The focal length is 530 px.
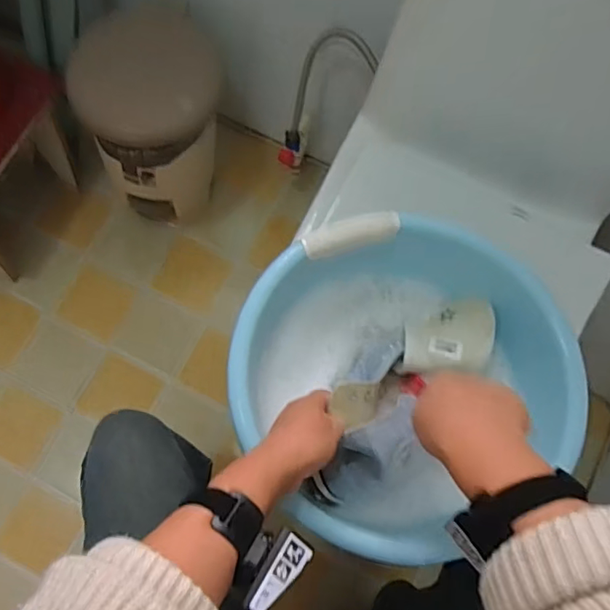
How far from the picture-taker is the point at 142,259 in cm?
118.2

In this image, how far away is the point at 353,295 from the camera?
0.671 meters

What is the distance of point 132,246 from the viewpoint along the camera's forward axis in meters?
1.188

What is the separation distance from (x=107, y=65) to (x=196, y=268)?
0.427 meters

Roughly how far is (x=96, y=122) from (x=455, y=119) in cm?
62.8

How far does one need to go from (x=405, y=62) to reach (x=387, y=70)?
0.028 meters

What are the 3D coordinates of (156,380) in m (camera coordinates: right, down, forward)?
(-0.321, 0.163, 1.102)

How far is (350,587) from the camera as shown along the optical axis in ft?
3.238

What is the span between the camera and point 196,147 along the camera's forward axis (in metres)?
1.178

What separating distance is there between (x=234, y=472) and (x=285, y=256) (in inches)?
10.00

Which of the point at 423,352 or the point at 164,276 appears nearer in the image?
the point at 423,352

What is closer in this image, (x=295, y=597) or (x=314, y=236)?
(x=314, y=236)

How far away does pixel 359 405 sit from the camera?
0.541m

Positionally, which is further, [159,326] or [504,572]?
[159,326]

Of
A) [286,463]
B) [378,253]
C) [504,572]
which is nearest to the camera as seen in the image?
[504,572]

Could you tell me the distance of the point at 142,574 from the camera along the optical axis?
29.9 centimetres

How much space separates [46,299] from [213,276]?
0.379 metres

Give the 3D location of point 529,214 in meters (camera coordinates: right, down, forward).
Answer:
(0.325, -0.127, 0.888)

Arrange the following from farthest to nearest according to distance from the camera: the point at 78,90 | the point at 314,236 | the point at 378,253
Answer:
the point at 78,90 > the point at 378,253 > the point at 314,236

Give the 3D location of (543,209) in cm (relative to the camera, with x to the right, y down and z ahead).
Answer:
(33.9, -13.2, 87.7)

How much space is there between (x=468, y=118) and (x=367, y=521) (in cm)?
61.1

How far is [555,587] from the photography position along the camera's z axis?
12.00 inches

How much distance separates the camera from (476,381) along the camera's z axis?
478 millimetres
